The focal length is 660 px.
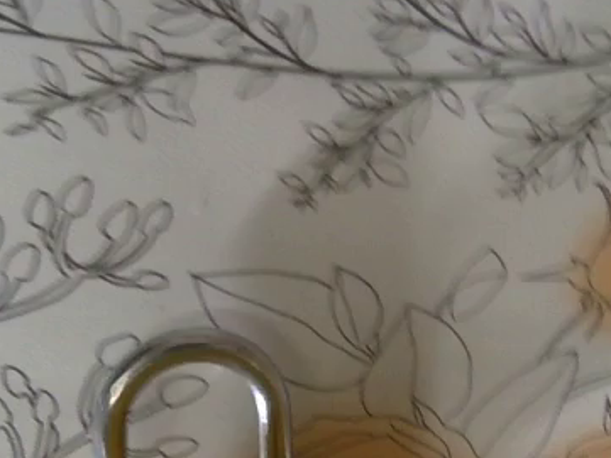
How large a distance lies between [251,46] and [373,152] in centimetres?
1.9

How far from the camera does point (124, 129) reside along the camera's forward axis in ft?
0.245

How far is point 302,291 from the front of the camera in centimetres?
8.3

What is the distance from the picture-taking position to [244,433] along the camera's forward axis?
8.6 centimetres

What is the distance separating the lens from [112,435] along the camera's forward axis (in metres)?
0.083

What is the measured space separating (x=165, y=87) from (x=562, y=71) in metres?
0.047

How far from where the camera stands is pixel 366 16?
0.077 metres

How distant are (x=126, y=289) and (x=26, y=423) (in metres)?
0.022

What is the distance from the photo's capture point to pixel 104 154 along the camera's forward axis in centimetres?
7.5

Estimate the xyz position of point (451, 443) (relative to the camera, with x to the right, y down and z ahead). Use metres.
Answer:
(0.020, 0.030, 0.092)

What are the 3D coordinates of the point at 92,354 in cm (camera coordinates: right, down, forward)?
(-2.7, 1.6, 8.0)

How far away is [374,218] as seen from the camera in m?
0.082

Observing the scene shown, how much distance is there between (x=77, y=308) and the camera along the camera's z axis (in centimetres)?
7.8

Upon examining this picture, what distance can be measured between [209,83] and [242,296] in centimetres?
2.6

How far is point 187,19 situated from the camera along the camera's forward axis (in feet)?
0.241

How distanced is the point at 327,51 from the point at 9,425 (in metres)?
0.060

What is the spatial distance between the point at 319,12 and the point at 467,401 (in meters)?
0.054

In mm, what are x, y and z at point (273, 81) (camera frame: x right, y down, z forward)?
(-4, -17, 77)
